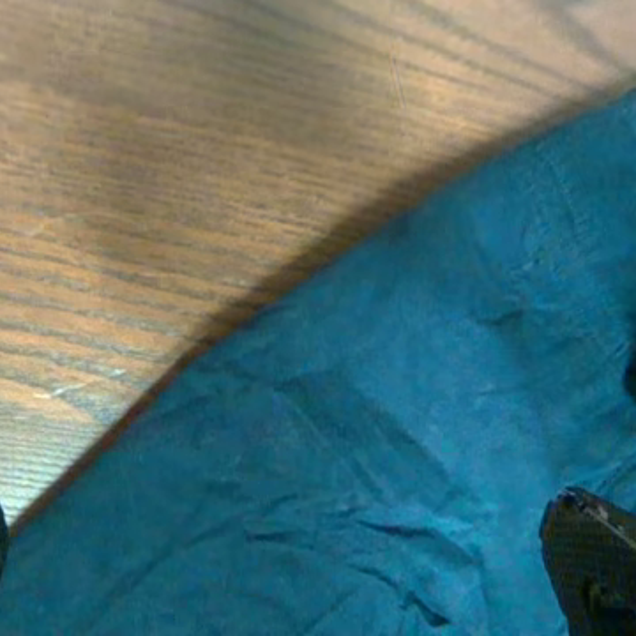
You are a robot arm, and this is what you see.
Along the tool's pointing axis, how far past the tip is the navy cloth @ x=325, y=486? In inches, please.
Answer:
about 5.3 inches
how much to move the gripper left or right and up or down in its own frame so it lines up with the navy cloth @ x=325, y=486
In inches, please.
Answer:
right 0.9 inches, then down 4.6 inches
